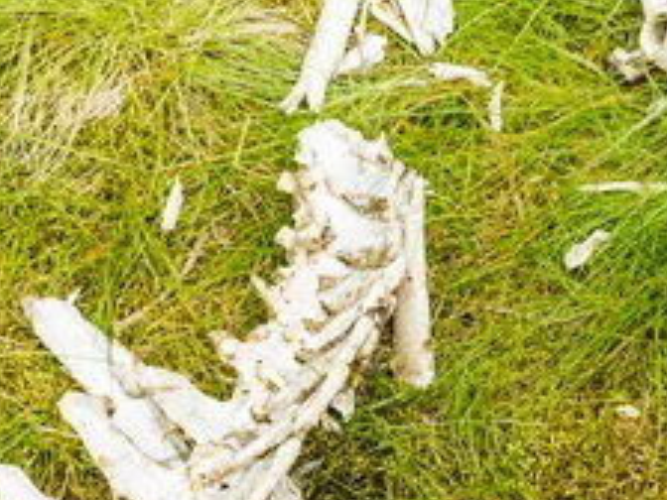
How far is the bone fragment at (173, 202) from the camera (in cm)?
266.8
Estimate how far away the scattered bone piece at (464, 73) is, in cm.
271.1
